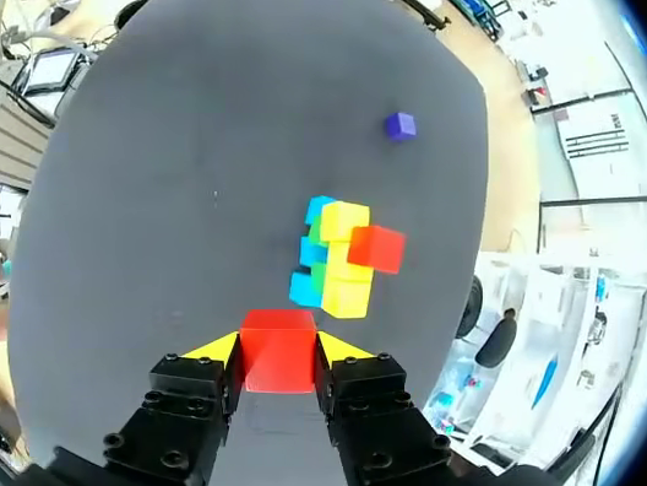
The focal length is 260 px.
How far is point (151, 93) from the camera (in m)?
0.224
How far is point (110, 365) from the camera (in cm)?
21.7
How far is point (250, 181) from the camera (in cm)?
26.1
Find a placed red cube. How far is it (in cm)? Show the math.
Position in the image: (376, 249)
Endpoints: (371, 268), (382, 227)
Size in the image = sqrt((382 - 371)^2 + (268 - 227)^2) = 42 px
Actual size ≈ 3.0 cm
Depth = focal length * actual size / size in the image = 260 * 3.0 / 42 = 18.6 cm
